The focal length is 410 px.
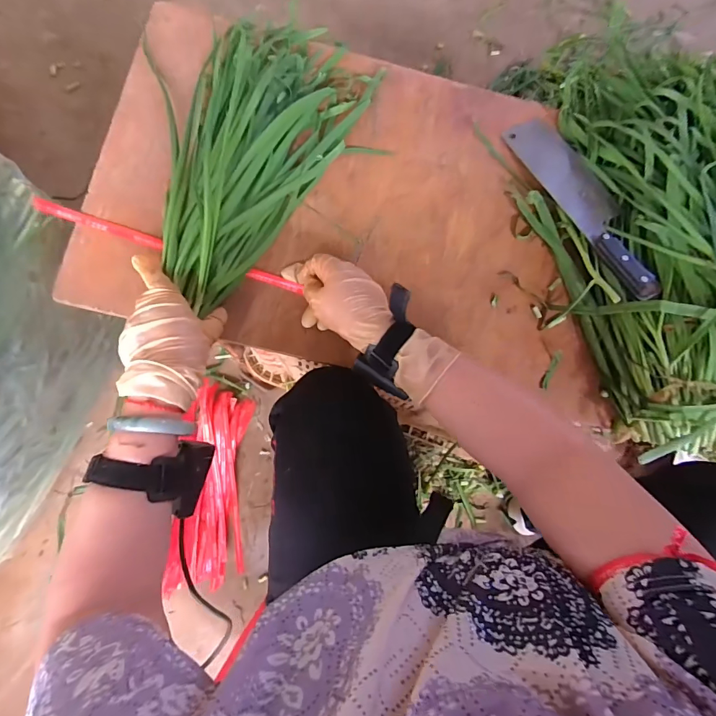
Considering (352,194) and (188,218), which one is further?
(352,194)

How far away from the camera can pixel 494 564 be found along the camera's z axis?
0.27m

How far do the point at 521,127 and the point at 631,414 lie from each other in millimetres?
389

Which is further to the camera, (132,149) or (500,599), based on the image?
(132,149)

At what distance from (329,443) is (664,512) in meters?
0.30

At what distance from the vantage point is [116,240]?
46.7 centimetres

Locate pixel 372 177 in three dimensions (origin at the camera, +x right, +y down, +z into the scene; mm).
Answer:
(18, -225, 509)

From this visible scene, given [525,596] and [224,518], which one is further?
[224,518]

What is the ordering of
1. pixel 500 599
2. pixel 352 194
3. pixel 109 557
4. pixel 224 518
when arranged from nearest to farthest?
1. pixel 500 599
2. pixel 109 557
3. pixel 352 194
4. pixel 224 518

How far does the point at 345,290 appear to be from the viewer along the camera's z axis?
1.315 ft

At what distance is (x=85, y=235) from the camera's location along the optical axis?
465 millimetres

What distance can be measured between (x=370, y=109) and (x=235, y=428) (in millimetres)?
591

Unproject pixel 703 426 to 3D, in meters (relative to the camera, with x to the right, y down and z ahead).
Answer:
(0.374, 0.074, 0.441)

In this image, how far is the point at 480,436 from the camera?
14.19 inches

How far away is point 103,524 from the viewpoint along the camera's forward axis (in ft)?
1.04

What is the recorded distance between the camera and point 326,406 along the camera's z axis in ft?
1.54

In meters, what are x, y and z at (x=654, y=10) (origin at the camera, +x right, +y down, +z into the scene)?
(0.842, -0.984, 1.157)

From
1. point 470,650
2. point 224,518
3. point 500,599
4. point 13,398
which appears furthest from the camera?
point 224,518

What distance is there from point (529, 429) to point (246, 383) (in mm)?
609

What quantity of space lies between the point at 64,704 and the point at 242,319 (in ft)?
1.11

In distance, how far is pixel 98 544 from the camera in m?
0.31

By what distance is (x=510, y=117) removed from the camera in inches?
21.35

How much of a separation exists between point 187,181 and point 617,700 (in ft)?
1.77
